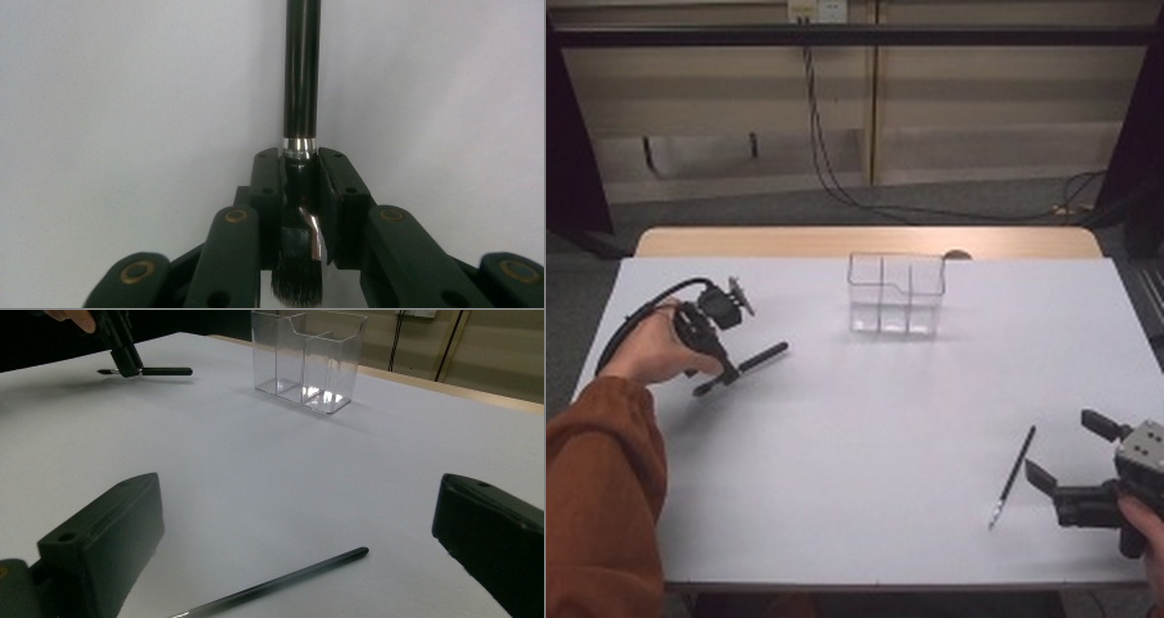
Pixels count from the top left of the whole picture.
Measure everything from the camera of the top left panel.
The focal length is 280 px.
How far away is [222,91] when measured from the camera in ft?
0.369

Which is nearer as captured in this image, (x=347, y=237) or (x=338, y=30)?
(x=347, y=237)

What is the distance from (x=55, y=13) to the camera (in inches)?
4.13

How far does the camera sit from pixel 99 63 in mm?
108

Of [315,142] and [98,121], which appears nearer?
[315,142]

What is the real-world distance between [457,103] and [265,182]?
0.318ft

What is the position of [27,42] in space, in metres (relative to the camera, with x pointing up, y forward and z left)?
(0.042, 0.105, 0.093)

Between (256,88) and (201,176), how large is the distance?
0.043 m

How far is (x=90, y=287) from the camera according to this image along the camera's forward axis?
0.117 metres

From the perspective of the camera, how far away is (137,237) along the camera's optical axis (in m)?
0.116

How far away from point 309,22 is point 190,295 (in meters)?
0.077

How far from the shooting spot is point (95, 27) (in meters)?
0.106

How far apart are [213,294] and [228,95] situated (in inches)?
3.19

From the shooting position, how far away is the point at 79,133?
0.361ft

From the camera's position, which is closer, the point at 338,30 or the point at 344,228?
the point at 344,228

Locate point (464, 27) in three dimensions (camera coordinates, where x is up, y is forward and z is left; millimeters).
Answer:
(54, 117, -81)

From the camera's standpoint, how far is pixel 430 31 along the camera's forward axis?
116mm

